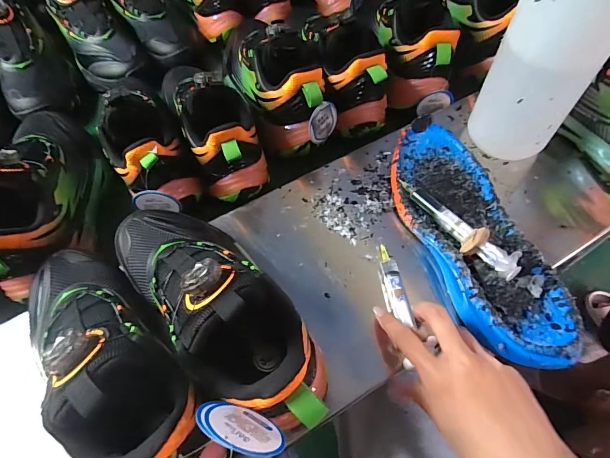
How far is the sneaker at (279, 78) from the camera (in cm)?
49.7
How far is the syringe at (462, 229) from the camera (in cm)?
35.4
